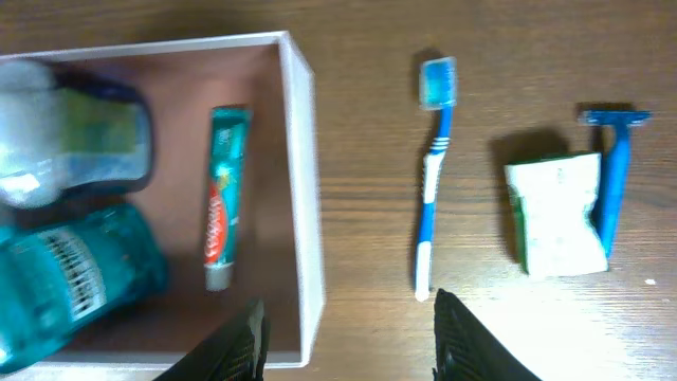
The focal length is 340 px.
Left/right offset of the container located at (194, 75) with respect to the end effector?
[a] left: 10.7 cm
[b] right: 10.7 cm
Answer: a
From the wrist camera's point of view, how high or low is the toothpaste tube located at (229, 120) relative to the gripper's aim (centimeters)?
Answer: Up: 0.8 cm.
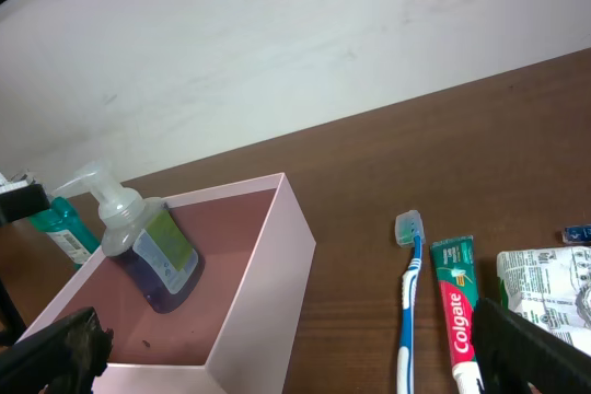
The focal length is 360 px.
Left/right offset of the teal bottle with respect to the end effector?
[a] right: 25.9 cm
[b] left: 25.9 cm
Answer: b
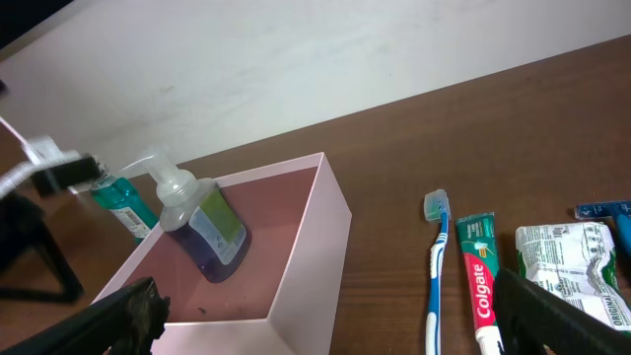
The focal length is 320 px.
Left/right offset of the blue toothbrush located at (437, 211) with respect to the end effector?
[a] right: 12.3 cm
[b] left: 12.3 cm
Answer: a
